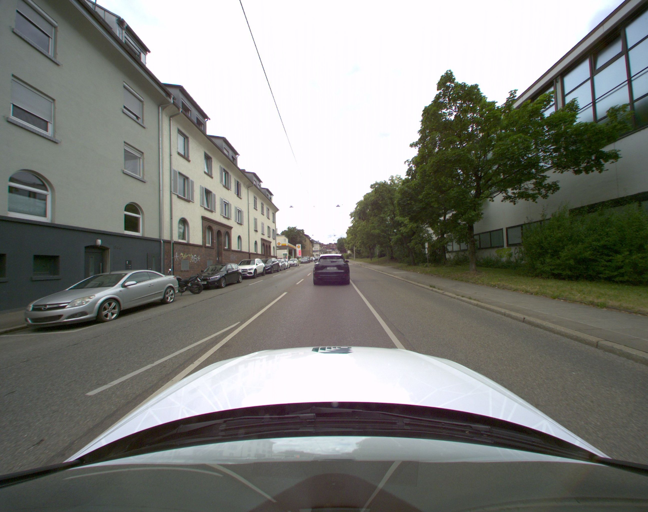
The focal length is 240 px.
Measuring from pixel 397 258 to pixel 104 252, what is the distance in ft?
110

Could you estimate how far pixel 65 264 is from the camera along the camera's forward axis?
9572 mm

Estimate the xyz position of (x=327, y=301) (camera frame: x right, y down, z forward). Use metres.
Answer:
(-0.04, 1.56, 8.27)

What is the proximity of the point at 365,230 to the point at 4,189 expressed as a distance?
31.5m

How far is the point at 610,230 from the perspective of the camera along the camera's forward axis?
8.36 meters

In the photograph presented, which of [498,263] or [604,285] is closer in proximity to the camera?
[604,285]

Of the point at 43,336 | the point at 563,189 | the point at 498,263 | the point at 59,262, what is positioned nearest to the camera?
the point at 43,336

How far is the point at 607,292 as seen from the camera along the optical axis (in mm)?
6622

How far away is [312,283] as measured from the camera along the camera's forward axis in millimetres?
13414

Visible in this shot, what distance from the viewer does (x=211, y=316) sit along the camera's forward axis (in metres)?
6.65

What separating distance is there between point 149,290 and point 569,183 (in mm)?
19812

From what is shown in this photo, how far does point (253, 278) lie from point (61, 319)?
1360cm

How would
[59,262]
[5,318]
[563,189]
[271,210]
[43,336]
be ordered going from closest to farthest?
[43,336]
[5,318]
[59,262]
[563,189]
[271,210]

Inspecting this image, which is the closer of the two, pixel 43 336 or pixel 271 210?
pixel 43 336

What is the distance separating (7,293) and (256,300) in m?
7.80

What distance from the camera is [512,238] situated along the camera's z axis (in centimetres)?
1683

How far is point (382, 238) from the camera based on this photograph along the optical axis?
31987 millimetres

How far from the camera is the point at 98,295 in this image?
663cm

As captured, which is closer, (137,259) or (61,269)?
(61,269)

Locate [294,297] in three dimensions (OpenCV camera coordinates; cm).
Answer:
(-128, 159, 910)

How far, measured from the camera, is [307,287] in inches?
468

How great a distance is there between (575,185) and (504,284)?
7.94m

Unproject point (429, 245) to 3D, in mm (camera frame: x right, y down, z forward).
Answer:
(8001, -720, 19304)
